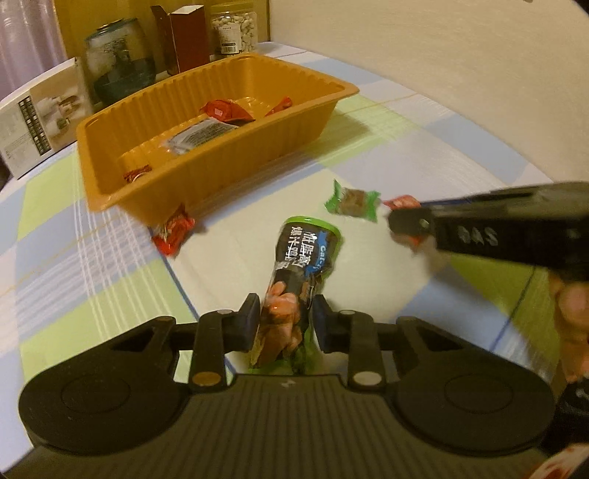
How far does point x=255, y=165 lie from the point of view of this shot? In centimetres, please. 25.6 centimetres.
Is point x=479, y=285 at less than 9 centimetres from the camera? No.
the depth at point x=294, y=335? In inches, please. 5.5 inches.
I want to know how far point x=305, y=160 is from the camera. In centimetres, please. 27.7 centimetres.
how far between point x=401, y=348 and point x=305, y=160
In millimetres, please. 227 millimetres.
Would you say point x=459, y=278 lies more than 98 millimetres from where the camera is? Yes.
